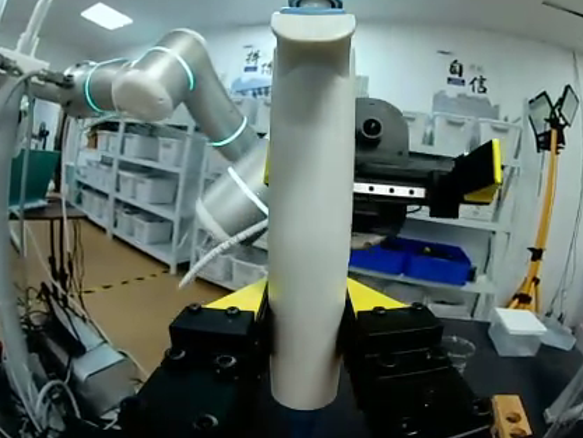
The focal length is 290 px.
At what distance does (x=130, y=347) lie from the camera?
1.353 m

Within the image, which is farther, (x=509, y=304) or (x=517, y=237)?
(x=517, y=237)

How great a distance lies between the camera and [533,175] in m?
1.765

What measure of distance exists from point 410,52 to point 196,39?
7.550ft

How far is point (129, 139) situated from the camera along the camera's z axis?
276.0 centimetres

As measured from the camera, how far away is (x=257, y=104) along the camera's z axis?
2161 millimetres

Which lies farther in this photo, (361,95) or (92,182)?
(92,182)

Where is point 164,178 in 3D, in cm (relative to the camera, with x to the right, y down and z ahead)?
(-134.0, -38.9, 288.1)

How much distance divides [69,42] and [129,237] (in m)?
3.804

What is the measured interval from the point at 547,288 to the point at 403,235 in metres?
1.446

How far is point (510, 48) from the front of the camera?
1725 mm

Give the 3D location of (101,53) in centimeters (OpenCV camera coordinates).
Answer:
(-348.9, -275.5, 384.9)

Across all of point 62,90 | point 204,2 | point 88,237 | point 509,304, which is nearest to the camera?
point 62,90

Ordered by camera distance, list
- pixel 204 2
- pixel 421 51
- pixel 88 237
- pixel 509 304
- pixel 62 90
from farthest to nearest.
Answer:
1. pixel 88 237
2. pixel 204 2
3. pixel 421 51
4. pixel 509 304
5. pixel 62 90

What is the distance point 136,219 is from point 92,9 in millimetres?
2631

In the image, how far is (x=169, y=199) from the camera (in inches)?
115.23

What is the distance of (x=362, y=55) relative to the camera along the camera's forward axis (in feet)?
7.448

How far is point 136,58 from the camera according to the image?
3.506 m

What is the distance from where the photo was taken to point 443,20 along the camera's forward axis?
189.6 centimetres

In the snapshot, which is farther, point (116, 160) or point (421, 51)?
point (116, 160)

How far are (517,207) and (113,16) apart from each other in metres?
4.551

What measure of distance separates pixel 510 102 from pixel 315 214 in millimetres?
2661

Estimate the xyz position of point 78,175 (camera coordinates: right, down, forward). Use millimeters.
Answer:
(-3065, -486, 3410)
